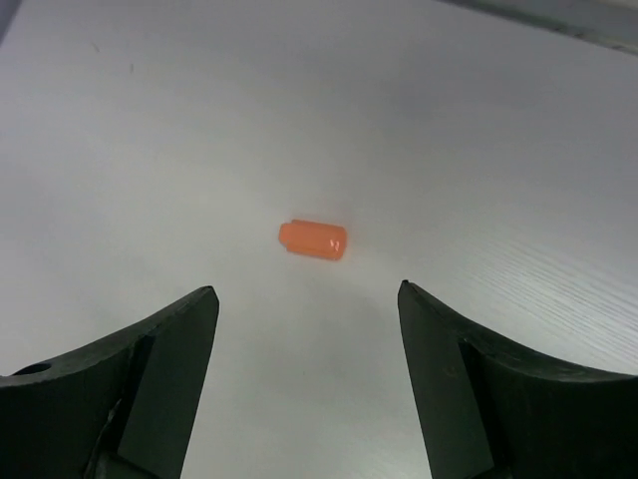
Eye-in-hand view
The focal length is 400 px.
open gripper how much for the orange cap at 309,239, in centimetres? 2.3 centimetres
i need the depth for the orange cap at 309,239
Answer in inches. 10.3 inches
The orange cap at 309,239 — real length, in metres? 0.047 metres
